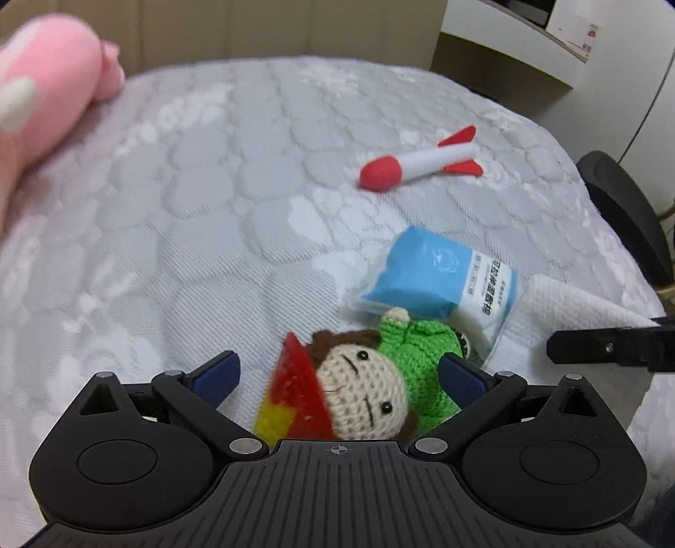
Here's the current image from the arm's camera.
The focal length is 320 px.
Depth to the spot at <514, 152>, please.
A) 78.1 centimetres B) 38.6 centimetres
B)
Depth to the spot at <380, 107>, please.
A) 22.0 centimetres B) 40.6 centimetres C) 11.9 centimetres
B)
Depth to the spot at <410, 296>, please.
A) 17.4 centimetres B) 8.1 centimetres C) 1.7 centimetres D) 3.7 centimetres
A)
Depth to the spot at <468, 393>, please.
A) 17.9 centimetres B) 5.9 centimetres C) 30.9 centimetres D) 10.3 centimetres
D)
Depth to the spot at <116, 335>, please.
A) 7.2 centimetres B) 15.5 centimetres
B)
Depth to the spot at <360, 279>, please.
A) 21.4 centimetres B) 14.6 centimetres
A)
